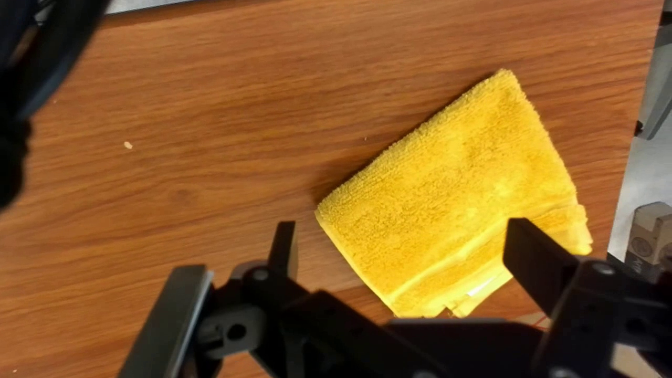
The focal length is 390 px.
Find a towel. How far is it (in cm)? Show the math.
Pixel: (436, 193)
Endpoints: (357, 275), (558, 153)
Size in the image = √((558 - 357)² + (275 - 153)²) = 235 px
Real size ≈ 18.8 cm
Distance from the camera = focal length · real size / size in the image = 390 · 18.8 / 235 = 31.2 cm
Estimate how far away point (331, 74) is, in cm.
27.1
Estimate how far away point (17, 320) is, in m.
0.32
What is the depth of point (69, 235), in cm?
29.1
